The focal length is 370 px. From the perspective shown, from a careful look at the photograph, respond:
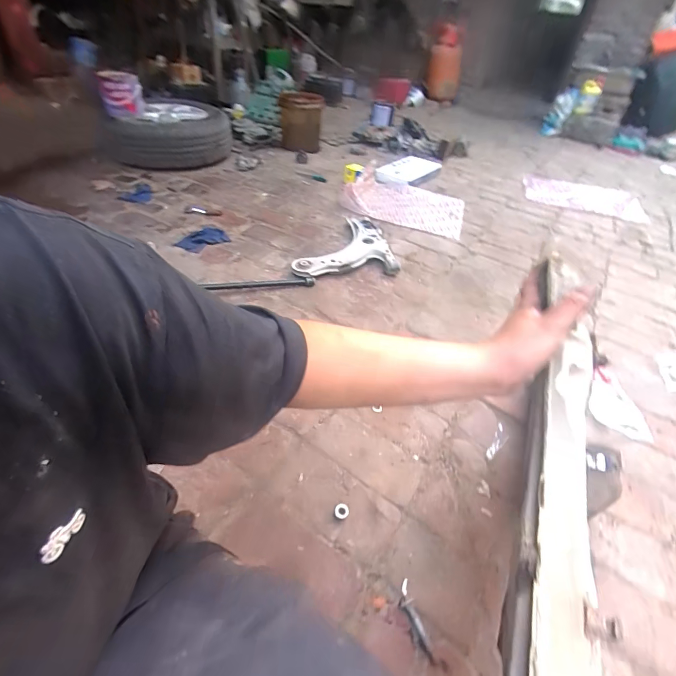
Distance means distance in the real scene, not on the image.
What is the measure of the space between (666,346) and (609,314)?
0.163 metres

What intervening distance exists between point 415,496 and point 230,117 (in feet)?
7.622

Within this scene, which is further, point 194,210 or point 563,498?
point 194,210

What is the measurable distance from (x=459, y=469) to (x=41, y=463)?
711 mm

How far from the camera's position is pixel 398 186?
181.3 centimetres

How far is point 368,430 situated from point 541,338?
50.1 centimetres

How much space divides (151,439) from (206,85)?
2.681 m

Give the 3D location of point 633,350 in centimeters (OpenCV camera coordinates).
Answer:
(82.8, 3.5, 103.4)

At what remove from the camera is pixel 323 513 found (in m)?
0.647

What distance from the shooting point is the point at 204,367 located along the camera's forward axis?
273mm

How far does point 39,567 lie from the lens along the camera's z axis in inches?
8.13

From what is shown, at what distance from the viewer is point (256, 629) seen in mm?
331

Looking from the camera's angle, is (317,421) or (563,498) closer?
(563,498)

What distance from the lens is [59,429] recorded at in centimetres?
19.3

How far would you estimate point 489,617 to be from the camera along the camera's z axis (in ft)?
1.881

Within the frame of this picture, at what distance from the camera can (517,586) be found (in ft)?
1.073

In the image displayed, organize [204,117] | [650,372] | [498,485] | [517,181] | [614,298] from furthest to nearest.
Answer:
[517,181], [204,117], [614,298], [650,372], [498,485]

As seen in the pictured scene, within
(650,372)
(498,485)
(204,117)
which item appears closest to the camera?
(498,485)

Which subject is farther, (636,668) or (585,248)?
(585,248)

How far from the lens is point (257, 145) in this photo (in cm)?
201.7

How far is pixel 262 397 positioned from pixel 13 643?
0.215 m

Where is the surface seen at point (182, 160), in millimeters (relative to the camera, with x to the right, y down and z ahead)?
(-712, -815, 1690)

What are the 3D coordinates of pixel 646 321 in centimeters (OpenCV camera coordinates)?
(94.6, -5.0, 113.2)
